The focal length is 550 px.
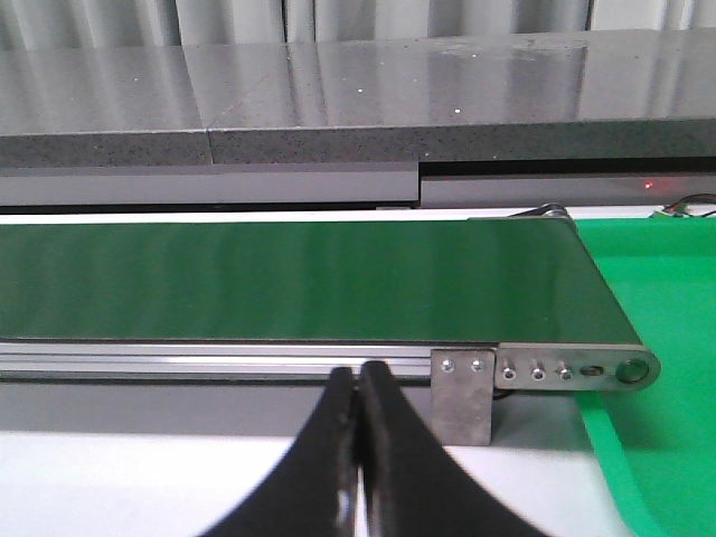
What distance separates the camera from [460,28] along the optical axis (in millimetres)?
1143

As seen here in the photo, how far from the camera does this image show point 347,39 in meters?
1.161

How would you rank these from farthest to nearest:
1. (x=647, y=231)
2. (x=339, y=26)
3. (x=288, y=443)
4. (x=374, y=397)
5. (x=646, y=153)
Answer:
(x=339, y=26) > (x=646, y=153) > (x=647, y=231) > (x=288, y=443) > (x=374, y=397)

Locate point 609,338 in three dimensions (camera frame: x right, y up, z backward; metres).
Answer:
(0.131, -0.043, -0.286)

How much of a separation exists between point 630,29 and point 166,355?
1079 millimetres

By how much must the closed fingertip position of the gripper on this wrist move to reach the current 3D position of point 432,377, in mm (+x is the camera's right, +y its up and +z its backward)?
(39, -34, -181)

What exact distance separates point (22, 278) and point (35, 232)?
0.076m

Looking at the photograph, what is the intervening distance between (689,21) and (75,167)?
1.070 m

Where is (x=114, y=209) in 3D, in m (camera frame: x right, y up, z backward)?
(-0.277, 0.053, -0.640)

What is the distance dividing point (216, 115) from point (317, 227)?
27.7 centimetres

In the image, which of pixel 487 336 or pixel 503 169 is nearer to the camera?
pixel 487 336

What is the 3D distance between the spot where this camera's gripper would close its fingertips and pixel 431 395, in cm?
20.3

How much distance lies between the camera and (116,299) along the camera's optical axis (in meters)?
0.344

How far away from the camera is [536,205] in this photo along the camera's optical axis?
0.601 meters

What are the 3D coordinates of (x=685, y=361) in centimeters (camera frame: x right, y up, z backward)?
(21.8, -7.0, -36.7)

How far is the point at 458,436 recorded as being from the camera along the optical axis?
317 millimetres

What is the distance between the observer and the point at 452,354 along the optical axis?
0.953ft

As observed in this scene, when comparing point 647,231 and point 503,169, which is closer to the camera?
point 647,231

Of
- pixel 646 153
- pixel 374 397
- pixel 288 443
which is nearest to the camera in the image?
pixel 374 397

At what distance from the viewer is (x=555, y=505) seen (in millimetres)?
284

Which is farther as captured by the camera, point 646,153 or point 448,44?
point 448,44

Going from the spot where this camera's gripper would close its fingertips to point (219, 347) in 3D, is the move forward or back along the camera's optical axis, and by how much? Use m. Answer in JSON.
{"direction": "forward", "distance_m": 0.185}

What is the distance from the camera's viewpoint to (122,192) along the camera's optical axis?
0.628 meters

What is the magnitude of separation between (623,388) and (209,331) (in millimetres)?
223

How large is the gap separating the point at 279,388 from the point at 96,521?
0.126 meters

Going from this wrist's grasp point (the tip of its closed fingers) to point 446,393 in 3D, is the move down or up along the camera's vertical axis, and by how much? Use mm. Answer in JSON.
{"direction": "down", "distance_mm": 43}

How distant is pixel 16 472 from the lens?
12.47 inches
